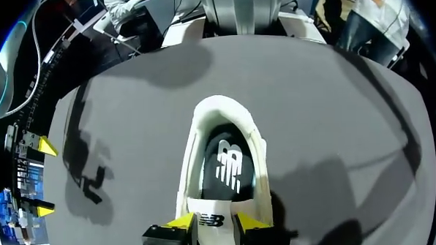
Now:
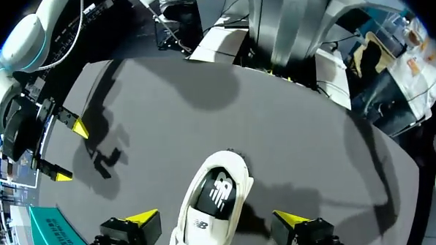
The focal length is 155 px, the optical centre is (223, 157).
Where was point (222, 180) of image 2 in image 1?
[225, 150]
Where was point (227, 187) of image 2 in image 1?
[236, 157]
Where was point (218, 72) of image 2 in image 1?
[185, 48]
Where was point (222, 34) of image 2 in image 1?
[181, 28]
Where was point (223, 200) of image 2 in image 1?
[236, 177]
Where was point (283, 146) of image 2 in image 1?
[284, 95]
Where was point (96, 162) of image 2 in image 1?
[85, 190]
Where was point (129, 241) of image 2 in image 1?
on the gripper
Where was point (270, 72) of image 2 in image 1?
hidden
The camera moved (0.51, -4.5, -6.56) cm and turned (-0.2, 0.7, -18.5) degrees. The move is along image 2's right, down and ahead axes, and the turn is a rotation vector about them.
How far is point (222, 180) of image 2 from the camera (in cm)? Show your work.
Match in image 1: (225, 150)
Lens distortion: small
Corrected for the turn = (225, 150) rotated by (0.2, -0.7, 18.5) degrees = (225, 150)
Disparity in y = 150 - 180 = -30 px
Pixels from centre = 150 - 157 = -7 px
Depth = (focal length · move down - pixels from centre · move ahead) / disparity = (155 · (-4.5) - (-7) · (-6.56)) / (-30) = (-697.5 - 45.92) / (-30) = -743.42 / (-30) = 24.8 cm
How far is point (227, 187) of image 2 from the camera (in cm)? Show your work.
Match in image 1: (236, 157)
Lens distortion: small
Corrected for the turn = (236, 157) rotated by (0.2, -0.7, 18.5) degrees = (234, 160)
Disparity in y = 160 - 187 = -27 px
Pixels from centre = 160 - 157 = 3 px
Depth = (focal length · move down - pixels from centre · move ahead) / disparity = (155 · (-4.5) - 3 · (-6.56)) / (-27) = (-697.5 - (-19.68)) / (-27) = -677.82 / (-27) = 25.1 cm
